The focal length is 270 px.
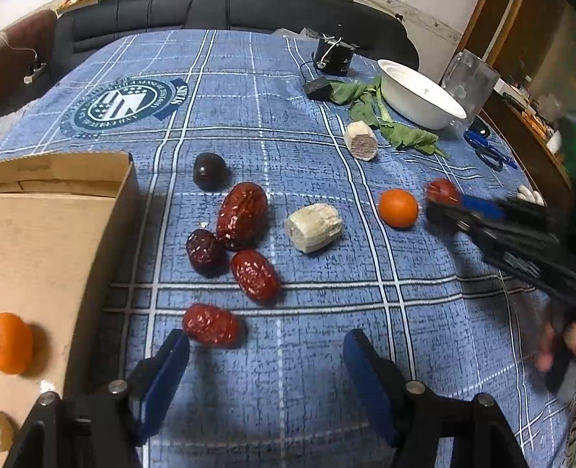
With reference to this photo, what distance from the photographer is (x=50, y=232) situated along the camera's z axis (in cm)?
13.0

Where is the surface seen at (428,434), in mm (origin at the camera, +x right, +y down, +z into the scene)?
(40, 52, 49)

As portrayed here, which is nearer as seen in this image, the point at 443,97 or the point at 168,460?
the point at 168,460

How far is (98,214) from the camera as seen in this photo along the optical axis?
0.15 metres

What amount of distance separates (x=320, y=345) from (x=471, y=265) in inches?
6.47

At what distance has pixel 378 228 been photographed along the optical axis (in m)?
0.19

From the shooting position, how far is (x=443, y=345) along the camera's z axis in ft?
0.50

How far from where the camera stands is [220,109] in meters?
0.24

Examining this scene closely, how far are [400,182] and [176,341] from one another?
0.728 feet

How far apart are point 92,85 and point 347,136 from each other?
1.101ft

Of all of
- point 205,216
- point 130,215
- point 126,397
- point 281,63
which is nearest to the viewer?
point 126,397

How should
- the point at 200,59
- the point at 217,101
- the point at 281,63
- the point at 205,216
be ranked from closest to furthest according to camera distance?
the point at 205,216, the point at 217,101, the point at 200,59, the point at 281,63

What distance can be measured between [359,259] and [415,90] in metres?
0.35

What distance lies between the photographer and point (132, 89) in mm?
249

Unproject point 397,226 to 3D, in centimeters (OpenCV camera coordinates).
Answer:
(8.3, -0.7, 18.9)

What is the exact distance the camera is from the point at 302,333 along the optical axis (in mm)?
138

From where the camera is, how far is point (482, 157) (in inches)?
13.54

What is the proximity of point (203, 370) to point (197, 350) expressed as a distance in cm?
1.1

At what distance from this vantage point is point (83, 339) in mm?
88

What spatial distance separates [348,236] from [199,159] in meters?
0.12

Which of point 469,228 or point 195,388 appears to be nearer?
point 195,388

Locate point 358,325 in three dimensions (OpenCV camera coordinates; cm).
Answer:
(4.2, 5.3, 14.7)

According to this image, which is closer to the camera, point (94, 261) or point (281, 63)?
point (94, 261)
